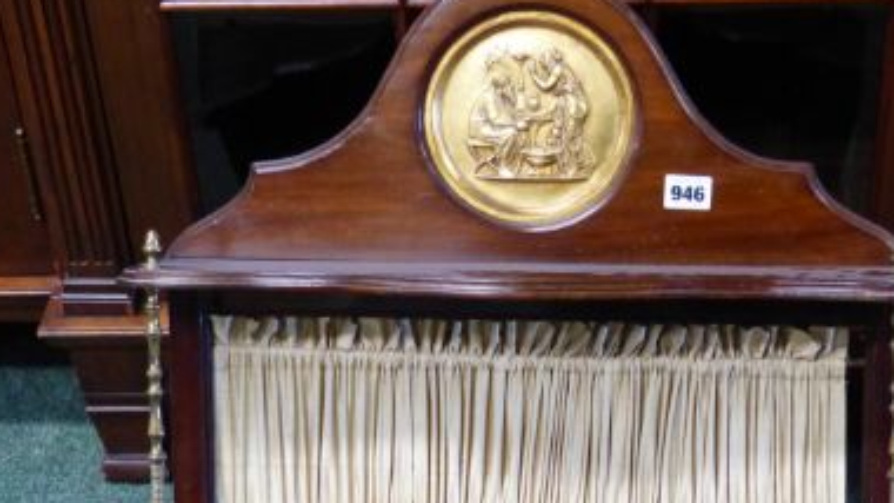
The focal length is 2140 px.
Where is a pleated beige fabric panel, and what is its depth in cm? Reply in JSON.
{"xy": [532, 445], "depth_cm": 168.4}
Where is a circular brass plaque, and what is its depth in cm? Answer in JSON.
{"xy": [530, 118], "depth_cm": 155.7}
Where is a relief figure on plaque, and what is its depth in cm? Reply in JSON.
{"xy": [530, 118], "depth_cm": 155.7}
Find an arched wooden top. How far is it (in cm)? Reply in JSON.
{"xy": [584, 257], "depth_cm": 157.2}
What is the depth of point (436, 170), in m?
1.57
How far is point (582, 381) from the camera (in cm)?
166.7
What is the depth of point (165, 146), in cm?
178.9
